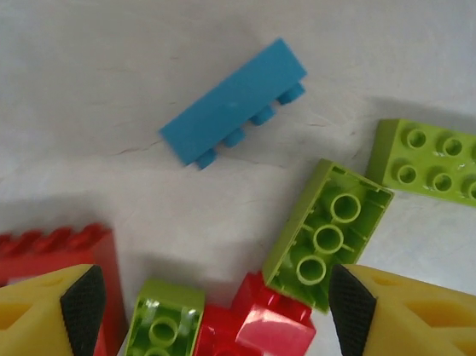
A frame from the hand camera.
Which side of the blue brick at pixel (232, 104) would I tap, right or left as seen in the image, to move it closer to the upturned lime brick at pixel (328, 233)?
a) left
b) right
=> a) left
When handing tools across in bottom-to-top image order, which of the red brick at pixel (266, 325) or the blue brick at pixel (232, 104) passes over last?
a) the red brick
b) the blue brick
=> b) the blue brick
If this image were spun half a turn, would the gripper appear left of the upturned lime brick at pixel (328, 233)?
a) yes
b) no
=> b) no
Ranking the objects by how close they appear to the image's bottom edge, closest first, does the upturned lime brick at pixel (328, 233) rank above the blue brick at pixel (232, 104)?
a) yes
b) no
=> a) yes
